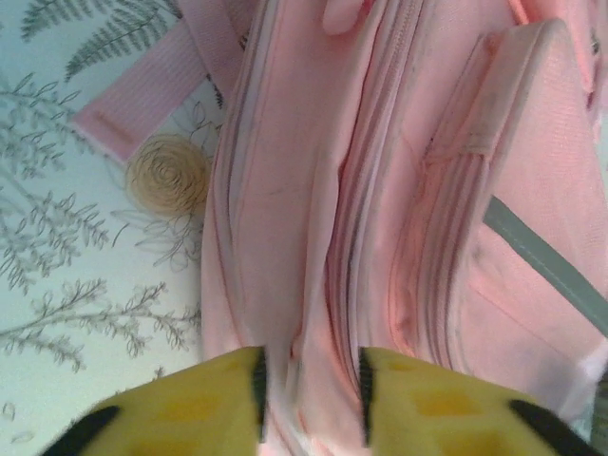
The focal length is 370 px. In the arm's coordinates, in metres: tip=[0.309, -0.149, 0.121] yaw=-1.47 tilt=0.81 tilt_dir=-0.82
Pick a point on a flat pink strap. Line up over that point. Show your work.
Flat pink strap: pixel (152, 85)
Going straight down, the gripper lands at: (169, 302)
Offset right in the image: about -0.007 m
Offset up in the image: about 0.102 m
Image right, in the arm's axes = (cos(yaw), sin(yaw)) = (cos(-1.47), sin(-1.47)) = (0.101, -0.995)
Image up, in the arm's axes = (-sin(yaw), cos(yaw)) = (0.995, 0.101)
Move = offset right * image right + offset up * image up = -0.007 * (0.101, -0.995) + 0.102 * (0.995, 0.101) = (0.101, 0.017) m
New position = tip + move = (0.309, -0.149) + (0.101, 0.017) = (0.410, -0.132) m
Distance to move = sqrt(0.101^2 + 0.017^2) = 0.102 m
Lined up already (within 0.02 m)? 0.102 >= 0.02, so no
